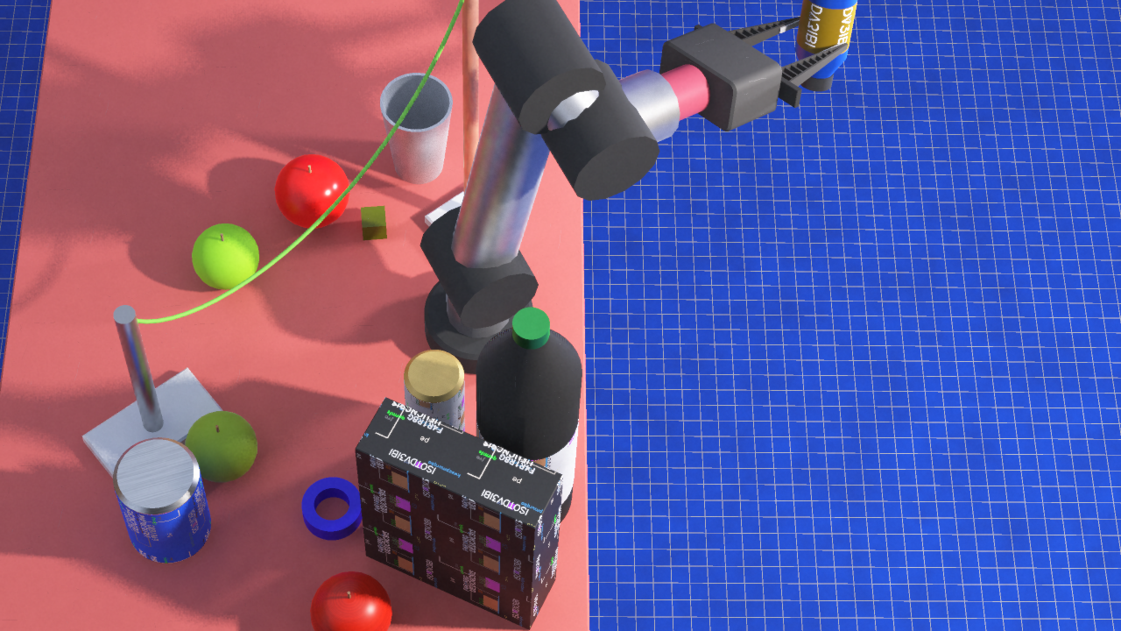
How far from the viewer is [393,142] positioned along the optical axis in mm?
2175

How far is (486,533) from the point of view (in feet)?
6.121

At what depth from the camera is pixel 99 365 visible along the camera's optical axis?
211.9 centimetres

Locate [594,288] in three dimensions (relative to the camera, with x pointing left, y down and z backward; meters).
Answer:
(-0.045, -0.036, -3.031)

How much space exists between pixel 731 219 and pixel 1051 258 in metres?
0.438

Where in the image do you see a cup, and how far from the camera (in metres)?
[419,126], 2.232 metres

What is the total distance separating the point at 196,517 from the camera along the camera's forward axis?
6.476ft

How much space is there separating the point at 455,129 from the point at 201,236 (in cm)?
29.2

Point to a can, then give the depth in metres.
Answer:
(162,499), 1.930 metres

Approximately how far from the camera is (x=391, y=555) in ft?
6.562

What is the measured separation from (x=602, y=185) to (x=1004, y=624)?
47.07 inches

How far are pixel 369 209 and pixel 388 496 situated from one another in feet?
1.284

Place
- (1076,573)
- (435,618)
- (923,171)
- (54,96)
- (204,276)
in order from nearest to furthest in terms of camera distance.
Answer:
(435,618) → (204,276) → (54,96) → (1076,573) → (923,171)

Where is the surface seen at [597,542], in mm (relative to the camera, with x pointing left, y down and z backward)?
(-47, 285, -2843)

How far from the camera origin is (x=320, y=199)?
7.065ft

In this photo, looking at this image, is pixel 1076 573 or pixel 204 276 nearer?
pixel 204 276

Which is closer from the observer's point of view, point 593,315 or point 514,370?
point 514,370

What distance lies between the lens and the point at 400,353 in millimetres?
2136

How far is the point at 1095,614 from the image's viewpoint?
9.232ft
